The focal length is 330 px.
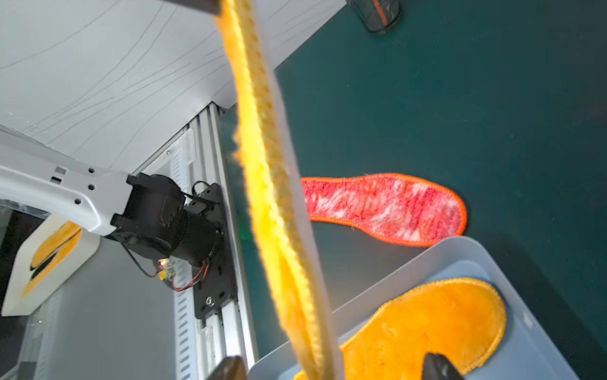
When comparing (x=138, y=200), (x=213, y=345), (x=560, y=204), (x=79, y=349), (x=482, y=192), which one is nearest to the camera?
(x=560, y=204)

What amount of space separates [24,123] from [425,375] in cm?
82.0

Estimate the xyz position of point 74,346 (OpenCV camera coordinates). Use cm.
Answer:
(-40.8, 26.2, 61.4)

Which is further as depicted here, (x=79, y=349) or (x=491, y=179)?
(x=79, y=349)

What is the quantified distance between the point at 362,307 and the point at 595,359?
0.592ft

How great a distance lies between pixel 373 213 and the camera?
0.38 meters

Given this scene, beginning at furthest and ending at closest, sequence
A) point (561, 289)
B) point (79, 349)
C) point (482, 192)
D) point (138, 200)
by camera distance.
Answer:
point (79, 349) > point (138, 200) > point (482, 192) > point (561, 289)

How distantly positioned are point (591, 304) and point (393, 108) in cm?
28.3

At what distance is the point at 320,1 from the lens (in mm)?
610

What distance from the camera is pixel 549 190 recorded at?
28.5 centimetres

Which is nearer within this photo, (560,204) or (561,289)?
(561,289)

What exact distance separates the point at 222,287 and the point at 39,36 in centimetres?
48.8

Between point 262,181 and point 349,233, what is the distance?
1.047 feet

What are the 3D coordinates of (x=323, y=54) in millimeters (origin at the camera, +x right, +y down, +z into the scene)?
(37, -220, 567)

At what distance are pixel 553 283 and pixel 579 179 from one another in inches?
3.64

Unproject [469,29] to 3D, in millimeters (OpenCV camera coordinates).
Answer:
(219, -195, 414)

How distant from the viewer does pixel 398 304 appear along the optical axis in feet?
1.01

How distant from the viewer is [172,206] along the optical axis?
409 millimetres

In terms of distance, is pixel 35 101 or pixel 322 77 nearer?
pixel 322 77

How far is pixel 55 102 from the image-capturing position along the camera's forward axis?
25.36 inches

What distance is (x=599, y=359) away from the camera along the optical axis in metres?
0.22

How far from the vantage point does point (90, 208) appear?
1.187ft

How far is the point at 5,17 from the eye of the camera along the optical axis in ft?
1.75
